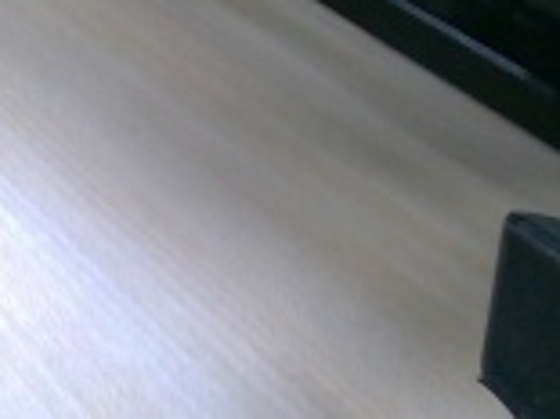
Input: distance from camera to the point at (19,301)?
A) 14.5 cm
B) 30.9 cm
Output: A
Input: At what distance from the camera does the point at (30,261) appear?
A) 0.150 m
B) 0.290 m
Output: A
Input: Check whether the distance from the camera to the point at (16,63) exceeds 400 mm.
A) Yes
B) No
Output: B
